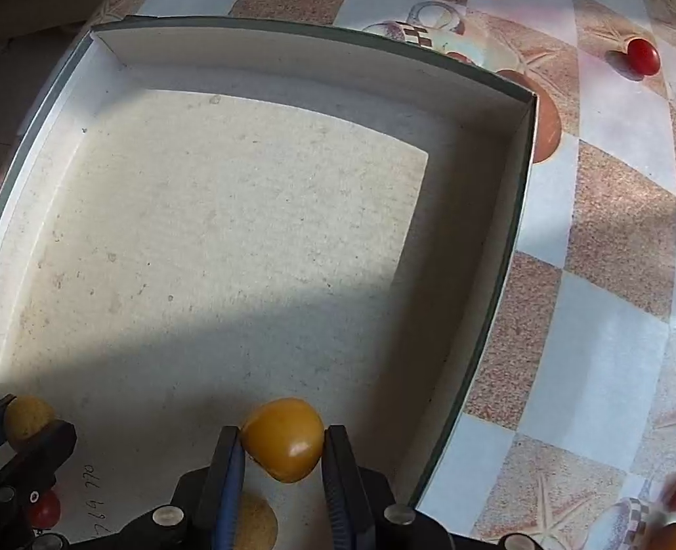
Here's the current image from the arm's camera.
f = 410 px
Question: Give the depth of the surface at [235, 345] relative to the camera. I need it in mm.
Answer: Around 148 mm

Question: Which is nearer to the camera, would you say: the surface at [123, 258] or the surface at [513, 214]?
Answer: The surface at [513, 214]

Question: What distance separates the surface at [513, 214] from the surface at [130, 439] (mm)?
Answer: Around 169 mm

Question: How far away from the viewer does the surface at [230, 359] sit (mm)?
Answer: Around 147 mm

